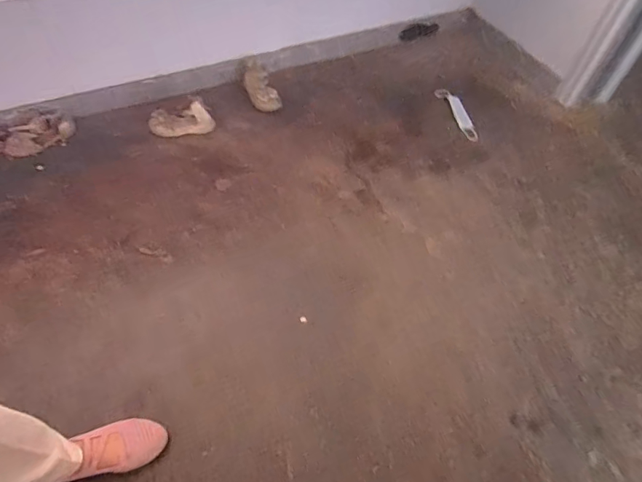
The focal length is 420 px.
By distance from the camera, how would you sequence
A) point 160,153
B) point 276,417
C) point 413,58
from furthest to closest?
point 413,58, point 160,153, point 276,417

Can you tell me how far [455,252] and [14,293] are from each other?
1083 mm

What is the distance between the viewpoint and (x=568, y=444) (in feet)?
2.862

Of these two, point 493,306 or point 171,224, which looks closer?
point 493,306

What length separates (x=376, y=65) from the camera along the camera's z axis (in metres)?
1.593

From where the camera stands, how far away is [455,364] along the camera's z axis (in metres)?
0.947

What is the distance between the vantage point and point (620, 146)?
1.353 m

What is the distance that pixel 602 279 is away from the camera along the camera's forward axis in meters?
1.067

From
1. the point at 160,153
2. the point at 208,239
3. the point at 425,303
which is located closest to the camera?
the point at 425,303

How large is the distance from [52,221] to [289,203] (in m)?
0.634

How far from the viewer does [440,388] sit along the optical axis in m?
0.915

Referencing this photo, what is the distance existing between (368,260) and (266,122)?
60.6cm

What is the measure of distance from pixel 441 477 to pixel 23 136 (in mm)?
1397

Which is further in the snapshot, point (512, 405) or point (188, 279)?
point (188, 279)

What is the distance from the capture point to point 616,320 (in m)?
1.007

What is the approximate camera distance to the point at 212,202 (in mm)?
1188

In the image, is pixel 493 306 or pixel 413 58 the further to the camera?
pixel 413 58

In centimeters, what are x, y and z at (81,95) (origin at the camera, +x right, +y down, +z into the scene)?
(-73.3, -44.5, 129.7)

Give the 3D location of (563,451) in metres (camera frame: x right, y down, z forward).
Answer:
(0.495, 0.431, 0.864)

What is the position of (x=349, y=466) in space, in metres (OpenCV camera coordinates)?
(0.057, 0.449, 0.843)

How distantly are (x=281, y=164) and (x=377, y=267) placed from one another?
44.3 centimetres

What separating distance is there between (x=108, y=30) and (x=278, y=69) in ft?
1.768

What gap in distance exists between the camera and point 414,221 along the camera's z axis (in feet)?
3.807
